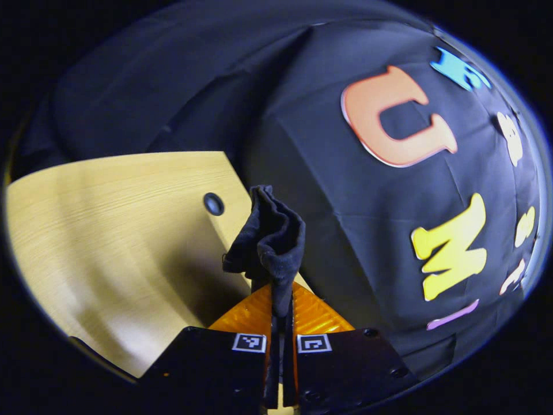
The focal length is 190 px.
Estimate depth: the point at (157, 227).
A: 0.23 m B: 0.05 m C: 0.10 m
Answer: A
Roughly how far is the point at (437, 144) from the point at (157, 227) in the actual scene?
A: 1.25 m B: 0.64 m
Answer: B
how far away is the point at (303, 165) from the camera in this shot
A: 0.78 m B: 0.44 m
Answer: B
